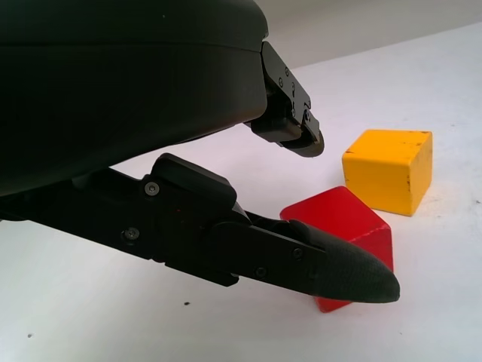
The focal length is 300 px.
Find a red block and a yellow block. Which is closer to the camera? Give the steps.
Red block: at (335, 211), depth ≈ 16.5 cm
Yellow block: at (387, 164), depth ≈ 18.7 cm
Depths: 16.5 < 18.7
Answer: red block
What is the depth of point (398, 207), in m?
0.203
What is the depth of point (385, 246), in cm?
15.2
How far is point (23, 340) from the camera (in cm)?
22.5
